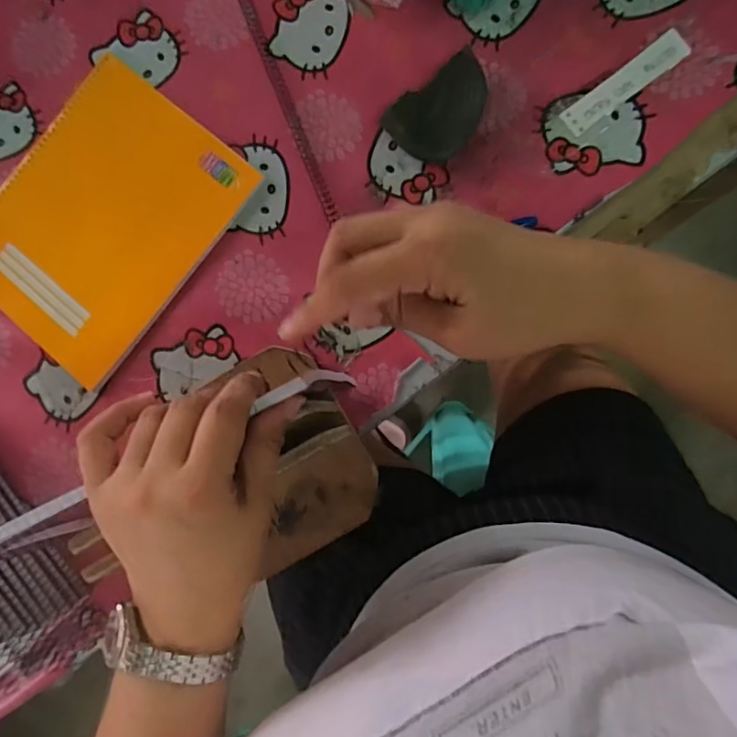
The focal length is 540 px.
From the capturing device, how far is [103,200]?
487 millimetres

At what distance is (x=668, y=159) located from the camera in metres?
0.44

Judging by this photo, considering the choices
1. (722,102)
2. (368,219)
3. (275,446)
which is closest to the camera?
(368,219)

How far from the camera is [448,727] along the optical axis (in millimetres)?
207

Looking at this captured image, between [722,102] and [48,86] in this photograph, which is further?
[48,86]

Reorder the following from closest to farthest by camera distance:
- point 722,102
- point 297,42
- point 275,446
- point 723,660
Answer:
1. point 723,660
2. point 275,446
3. point 722,102
4. point 297,42

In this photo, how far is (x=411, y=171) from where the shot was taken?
46.8cm

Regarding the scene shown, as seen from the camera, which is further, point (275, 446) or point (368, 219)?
point (275, 446)

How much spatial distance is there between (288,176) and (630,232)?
0.969 feet

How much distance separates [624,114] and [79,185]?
1.568ft

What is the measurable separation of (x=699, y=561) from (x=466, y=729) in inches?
11.18

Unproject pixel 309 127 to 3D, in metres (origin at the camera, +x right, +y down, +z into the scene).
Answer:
(-0.052, -0.213, 0.479)

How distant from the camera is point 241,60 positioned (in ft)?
1.60

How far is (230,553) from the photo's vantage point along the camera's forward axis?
0.25 meters

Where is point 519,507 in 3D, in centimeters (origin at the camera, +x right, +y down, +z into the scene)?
(11.4, 10.4, 40.8)

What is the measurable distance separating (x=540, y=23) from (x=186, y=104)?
0.32 m

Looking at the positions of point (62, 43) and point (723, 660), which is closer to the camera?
point (723, 660)

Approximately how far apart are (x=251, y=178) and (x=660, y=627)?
1.445 ft

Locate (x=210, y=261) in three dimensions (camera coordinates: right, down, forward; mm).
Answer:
(-141, -96, 484)

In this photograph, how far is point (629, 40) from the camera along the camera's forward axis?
44.9cm

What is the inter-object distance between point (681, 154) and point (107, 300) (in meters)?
0.50

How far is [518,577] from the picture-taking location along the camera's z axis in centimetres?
24.9

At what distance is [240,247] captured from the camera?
484mm
